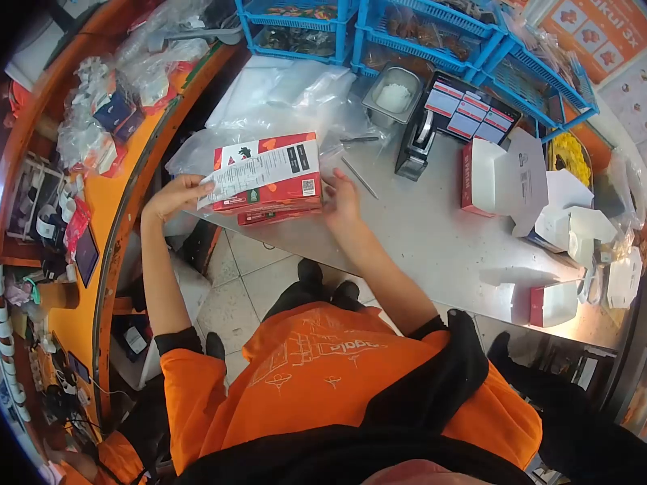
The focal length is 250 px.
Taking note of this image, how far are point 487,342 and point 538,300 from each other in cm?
103.9

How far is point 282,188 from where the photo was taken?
36.0 cm

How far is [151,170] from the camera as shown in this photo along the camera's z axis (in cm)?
62.4

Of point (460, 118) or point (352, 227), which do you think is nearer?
point (352, 227)

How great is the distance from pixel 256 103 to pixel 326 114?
0.596 ft

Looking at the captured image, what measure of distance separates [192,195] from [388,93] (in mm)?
510

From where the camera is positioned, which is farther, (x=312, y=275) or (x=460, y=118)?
(x=312, y=275)

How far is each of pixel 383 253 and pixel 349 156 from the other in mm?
289

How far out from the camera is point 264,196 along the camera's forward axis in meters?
0.36

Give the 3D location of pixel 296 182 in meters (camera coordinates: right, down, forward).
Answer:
(-0.040, -0.089, 0.362)

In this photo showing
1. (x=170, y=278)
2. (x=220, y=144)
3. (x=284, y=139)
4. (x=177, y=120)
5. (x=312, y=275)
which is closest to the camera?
(x=170, y=278)

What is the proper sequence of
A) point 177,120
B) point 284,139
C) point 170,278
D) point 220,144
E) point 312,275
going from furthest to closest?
point 312,275
point 177,120
point 220,144
point 284,139
point 170,278

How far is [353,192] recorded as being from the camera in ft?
1.26

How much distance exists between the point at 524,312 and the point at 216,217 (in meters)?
0.83

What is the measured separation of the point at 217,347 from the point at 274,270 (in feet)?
1.90

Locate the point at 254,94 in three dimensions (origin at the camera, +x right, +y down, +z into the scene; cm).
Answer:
(-18.4, -37.2, 53.5)

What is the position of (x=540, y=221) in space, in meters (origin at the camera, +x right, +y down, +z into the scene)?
(0.626, -0.063, 0.515)

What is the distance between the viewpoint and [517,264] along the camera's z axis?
1.671ft

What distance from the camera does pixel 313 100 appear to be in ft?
1.60

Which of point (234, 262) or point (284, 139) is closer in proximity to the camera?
point (284, 139)

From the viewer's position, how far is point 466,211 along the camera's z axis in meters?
0.52

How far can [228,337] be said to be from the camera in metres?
1.31

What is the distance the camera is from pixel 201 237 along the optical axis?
4.173ft
